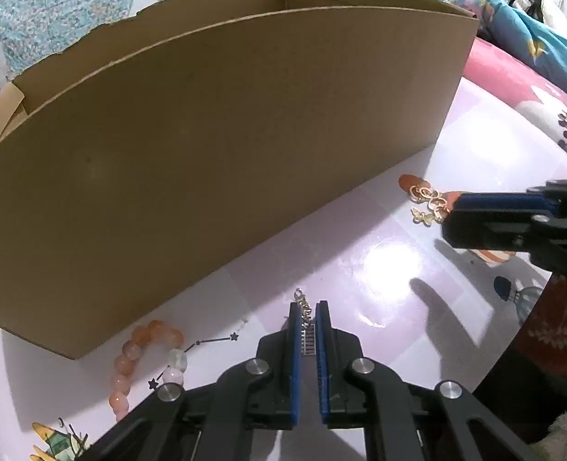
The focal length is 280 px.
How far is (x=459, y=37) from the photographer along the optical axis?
108 millimetres

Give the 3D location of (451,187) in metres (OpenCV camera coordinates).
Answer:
(0.116, -0.031, 0.168)

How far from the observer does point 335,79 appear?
0.09m

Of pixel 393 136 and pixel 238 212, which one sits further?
pixel 393 136

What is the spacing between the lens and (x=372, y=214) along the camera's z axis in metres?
0.16

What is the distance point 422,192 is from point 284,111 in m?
0.12

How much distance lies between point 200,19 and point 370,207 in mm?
239

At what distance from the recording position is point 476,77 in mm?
245

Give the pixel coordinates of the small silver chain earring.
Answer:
(306, 331)

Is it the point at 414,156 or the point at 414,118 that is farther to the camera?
the point at 414,156

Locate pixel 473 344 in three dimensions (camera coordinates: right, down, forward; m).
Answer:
(0.095, 0.057, 0.109)

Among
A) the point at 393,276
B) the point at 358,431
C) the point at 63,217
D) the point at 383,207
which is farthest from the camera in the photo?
the point at 383,207

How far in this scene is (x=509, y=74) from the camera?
22.9 cm

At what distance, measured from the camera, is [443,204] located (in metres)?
0.16

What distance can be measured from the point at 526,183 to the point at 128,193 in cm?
26.7

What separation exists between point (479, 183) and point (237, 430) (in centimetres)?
21.3

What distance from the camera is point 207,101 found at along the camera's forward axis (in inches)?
2.86

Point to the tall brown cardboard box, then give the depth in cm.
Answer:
(221, 156), 9.2 cm

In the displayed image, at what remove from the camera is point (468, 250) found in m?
0.14
